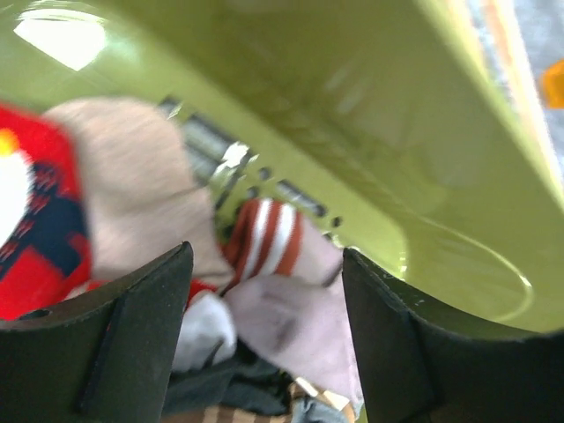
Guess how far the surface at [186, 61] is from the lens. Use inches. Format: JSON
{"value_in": 7.7}
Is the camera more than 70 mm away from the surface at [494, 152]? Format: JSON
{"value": true}
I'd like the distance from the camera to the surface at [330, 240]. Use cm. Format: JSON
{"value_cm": 28.0}
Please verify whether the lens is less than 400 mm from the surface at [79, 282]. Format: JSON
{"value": true}
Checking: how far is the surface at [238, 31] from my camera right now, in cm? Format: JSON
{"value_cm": 16.2}
